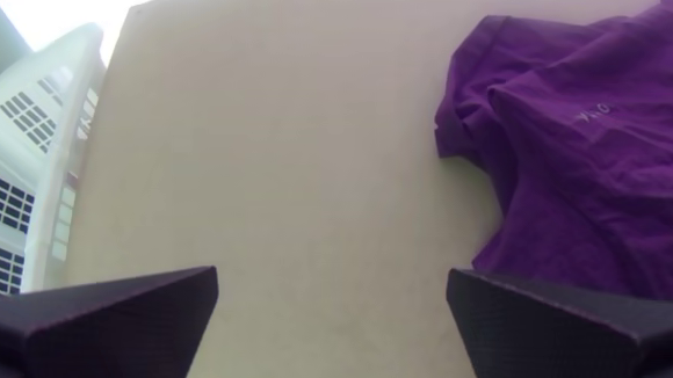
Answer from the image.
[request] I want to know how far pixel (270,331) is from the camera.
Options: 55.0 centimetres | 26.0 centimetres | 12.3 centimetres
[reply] 26.0 centimetres
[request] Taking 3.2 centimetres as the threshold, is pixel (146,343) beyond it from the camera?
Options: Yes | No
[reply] Yes
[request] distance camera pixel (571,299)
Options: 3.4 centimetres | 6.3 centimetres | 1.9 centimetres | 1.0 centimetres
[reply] 6.3 centimetres
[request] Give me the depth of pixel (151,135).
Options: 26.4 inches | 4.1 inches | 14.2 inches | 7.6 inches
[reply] 14.2 inches
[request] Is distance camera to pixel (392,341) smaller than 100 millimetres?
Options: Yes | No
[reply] No
